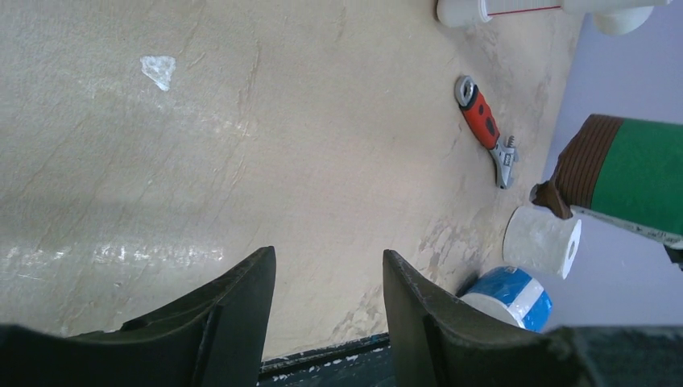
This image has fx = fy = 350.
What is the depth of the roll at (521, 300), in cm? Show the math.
True span ≈ 10.8 cm
Edges: (479, 279), (549, 314)
Apparent span = √((549 - 479)² + (314 - 279)²) = 78 px
Depth = focal length · true span / apparent span = 350 · 10.8 / 78 = 48.5 cm
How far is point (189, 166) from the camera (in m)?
0.197
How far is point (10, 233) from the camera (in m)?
0.147
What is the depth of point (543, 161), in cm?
72.9
